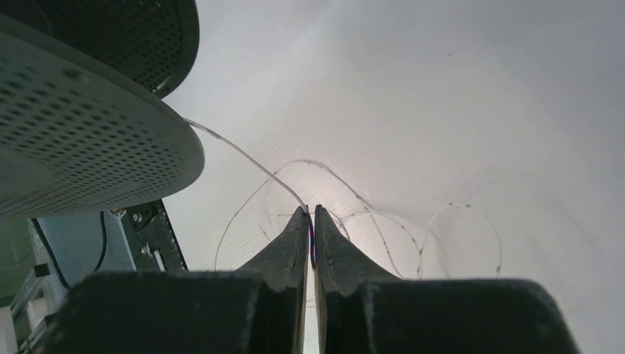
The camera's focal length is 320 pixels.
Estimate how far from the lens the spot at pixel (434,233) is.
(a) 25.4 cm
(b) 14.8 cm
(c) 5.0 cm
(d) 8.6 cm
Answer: a
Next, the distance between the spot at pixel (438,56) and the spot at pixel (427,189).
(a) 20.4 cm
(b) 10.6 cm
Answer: b
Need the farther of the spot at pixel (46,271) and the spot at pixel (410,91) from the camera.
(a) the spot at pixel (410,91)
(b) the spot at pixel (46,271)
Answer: b
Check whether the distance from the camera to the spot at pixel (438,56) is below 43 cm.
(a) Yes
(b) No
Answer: a
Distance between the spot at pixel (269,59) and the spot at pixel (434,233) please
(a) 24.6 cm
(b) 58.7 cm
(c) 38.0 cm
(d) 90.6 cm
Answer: a
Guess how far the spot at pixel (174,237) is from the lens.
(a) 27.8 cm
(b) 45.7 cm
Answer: b
